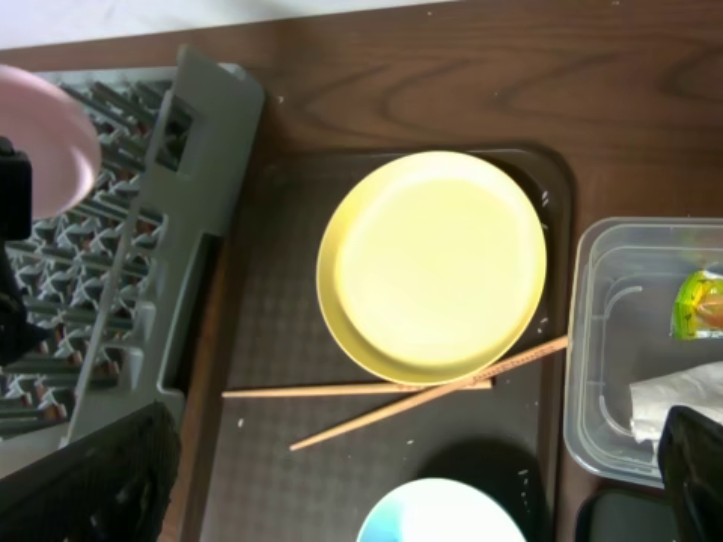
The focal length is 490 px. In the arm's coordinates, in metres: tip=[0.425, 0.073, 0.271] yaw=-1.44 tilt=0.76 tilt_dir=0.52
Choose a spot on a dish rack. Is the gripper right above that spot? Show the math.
Dish rack: at (113, 325)
Where the gripper would land: (544, 414)
Error right in the image ≈ -0.318 m
Error up in the image ≈ 0.063 m
Image right, in the arm's axes = (cos(yaw), sin(yaw)) = (cos(-1.44), sin(-1.44)) = (0.130, -0.991)
Image up, in the arm's axes = (-sin(yaw), cos(yaw)) = (0.991, 0.130)
Move = error right · image right + error up · image up = -0.318 · (0.130, -0.991) + 0.063 · (0.991, 0.130) = (0.021, 0.323) m
New position = tip + move = (0.425, 0.073) + (0.021, 0.323) = (0.446, 0.396) m
Length of the move = √(0.021² + 0.323²) = 0.324 m
Lined up (within 0.02 m)? 0.324 ≥ 0.02, so no
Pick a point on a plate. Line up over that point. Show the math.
Plate: at (433, 262)
Where the gripper would land: (544, 414)
Error right in the image ≈ -0.081 m
Error up in the image ≈ 0.117 m
Image right, in the arm's axes = (cos(yaw), sin(yaw)) = (cos(-1.44), sin(-1.44)) = (0.130, -0.991)
Image up, in the arm's axes = (-sin(yaw), cos(yaw)) = (0.991, 0.130)
Move = error right · image right + error up · image up = -0.081 · (0.130, -0.991) + 0.117 · (0.991, 0.130) = (0.105, 0.095) m
New position = tip + move = (0.425, 0.073) + (0.105, 0.095) = (0.530, 0.168) m
Length of the move = √(0.105² + 0.095²) = 0.142 m
Lined up to begin with (within 0.02 m)? 0.142 ≥ 0.02, so no
